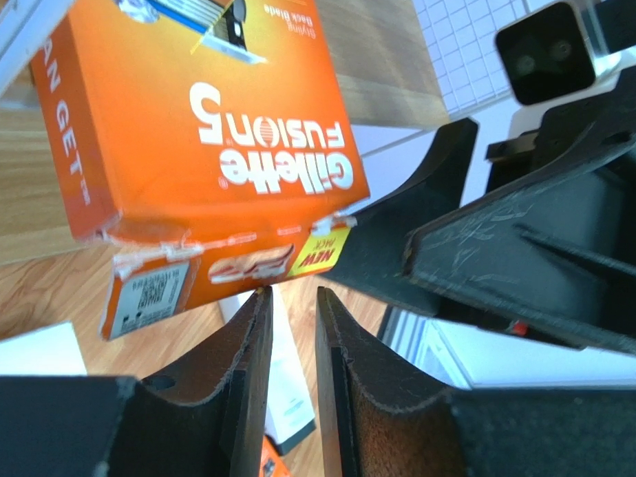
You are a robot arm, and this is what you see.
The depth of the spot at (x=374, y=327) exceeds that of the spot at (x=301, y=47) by 0.501 m.
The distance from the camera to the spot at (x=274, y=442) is 0.423 m.
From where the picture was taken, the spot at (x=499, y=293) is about 0.127 m away.
